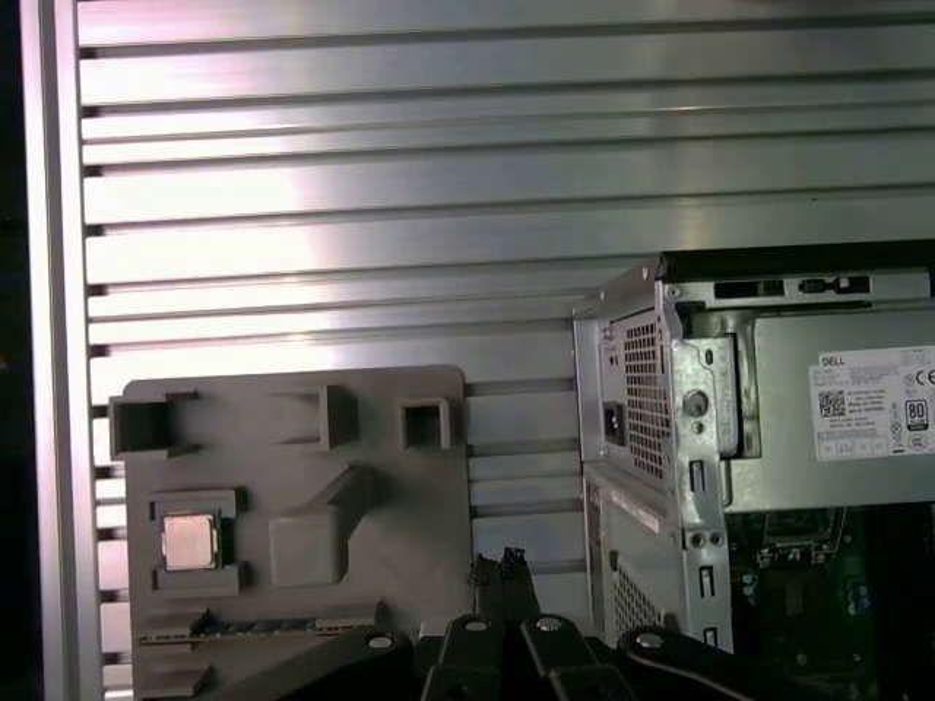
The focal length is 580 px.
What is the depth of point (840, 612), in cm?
36.4
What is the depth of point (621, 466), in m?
0.333
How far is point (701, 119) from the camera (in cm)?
39.2
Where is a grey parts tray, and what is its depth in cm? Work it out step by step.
Pixel: (294, 459)
Endpoints: (130, 540), (469, 521)
Apparent span = √((469 − 130)² + (540 − 521)²) = 340 px
Physical span ≈ 21.8 cm
Distance from the camera = focal length × physical span / apparent span = 580 × 21.8 / 340 = 37.2 cm
